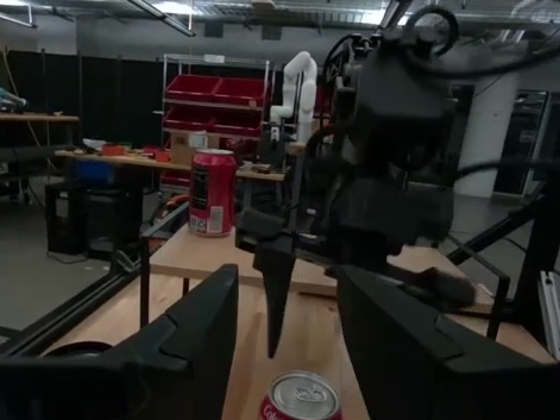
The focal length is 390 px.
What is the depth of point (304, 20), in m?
4.734
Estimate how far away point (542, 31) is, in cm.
434.5
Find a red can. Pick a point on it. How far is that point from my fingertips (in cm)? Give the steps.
Where the fingertips would meet: pixel (291, 285), depth ≈ 11.0 cm
Red can: pixel (214, 164), depth ≈ 54.0 cm
Forward = object depth - fingertip depth = 54.0 - 11.0 = 43.0 cm
Right of the fingertips ≈ -6.8 cm
Down from the fingertips ≈ -9.3 cm
Straight-line distance = sqrt(forward^2 + right^2 + down^2) = sqrt(43.0^2 + (-6.8)^2 + (-9.3)^2) = 44.5 cm
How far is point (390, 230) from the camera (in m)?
0.254
